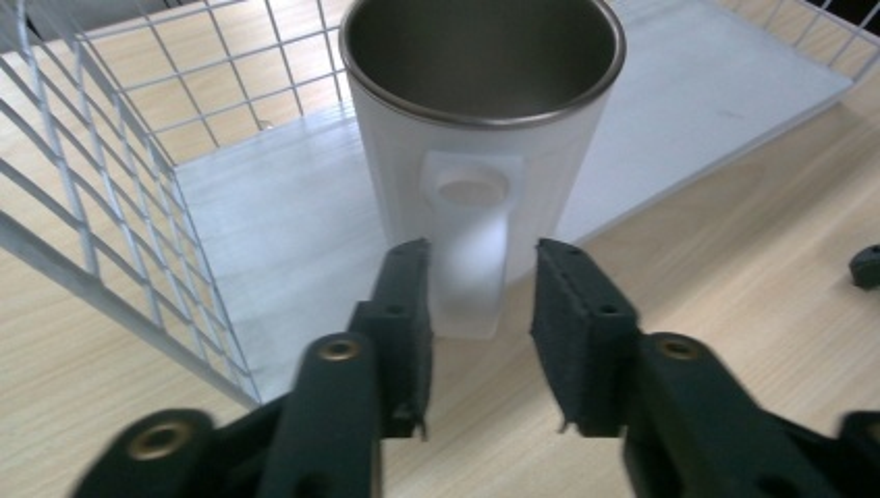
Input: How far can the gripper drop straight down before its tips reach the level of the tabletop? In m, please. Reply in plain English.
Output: The drop is 0.097 m.
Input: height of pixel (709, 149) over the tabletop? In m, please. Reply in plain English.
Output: Its height is 0.016 m.
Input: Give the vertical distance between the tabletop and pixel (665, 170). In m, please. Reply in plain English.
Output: It's 0.015 m up.
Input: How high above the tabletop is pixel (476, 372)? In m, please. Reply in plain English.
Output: It's 0.000 m up.
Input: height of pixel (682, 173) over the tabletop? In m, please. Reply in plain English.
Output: Its height is 0.016 m.
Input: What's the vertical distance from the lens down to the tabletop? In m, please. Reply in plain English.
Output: It's 0.196 m up.
